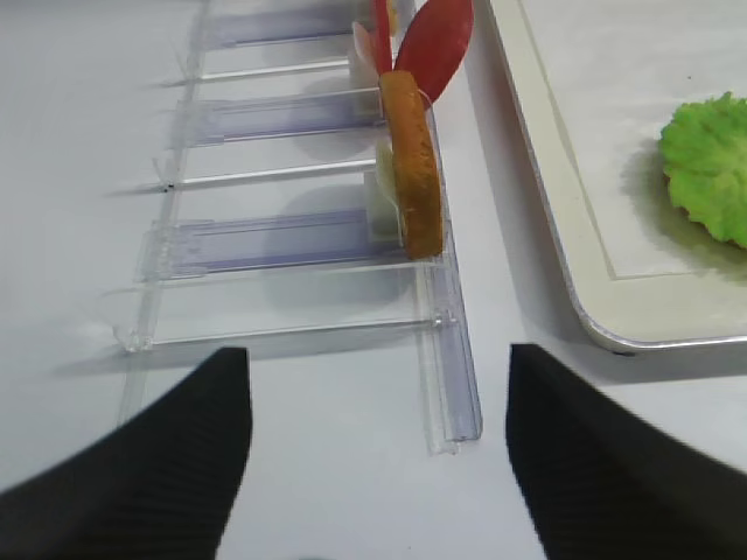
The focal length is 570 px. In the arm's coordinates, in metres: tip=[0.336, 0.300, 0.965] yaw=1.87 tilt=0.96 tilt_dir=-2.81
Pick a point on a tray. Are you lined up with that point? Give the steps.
Tray: pixel (647, 312)
Going straight down, the gripper lands at: (394, 516)
Offset right in the picture: about 0.135 m
Offset up in the picture: about 0.096 m
Picture right, in the arm's axes = (cos(yaw), sin(yaw)) = (cos(1.87), sin(1.87)) = (-0.295, 0.956)
Picture up, in the arm's axes = (-sin(yaw), cos(yaw)) = (-0.956, -0.295)
Move = offset right * picture right + offset up * picture up = 0.135 * (-0.295, 0.956) + 0.096 * (-0.956, -0.295) = (-0.132, 0.101) m
New position = tip + move = (0.336, 0.300) + (-0.132, 0.101) = (0.204, 0.401) m
Distance to move = sqrt((-0.132)^2 + 0.101^2) = 0.166 m
Lined up (within 0.02 m)? 0.166 >= 0.02, so no
